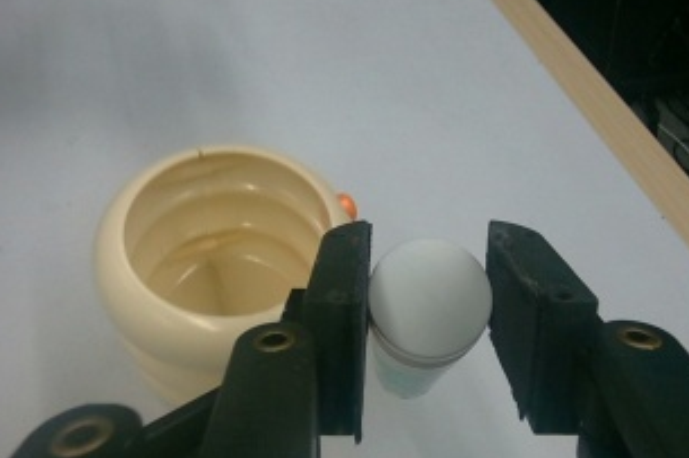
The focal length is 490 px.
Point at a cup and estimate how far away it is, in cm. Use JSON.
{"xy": [215, 224], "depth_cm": 24.8}
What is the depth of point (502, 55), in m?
0.48
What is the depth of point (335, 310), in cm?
7.5
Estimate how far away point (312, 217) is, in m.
0.22
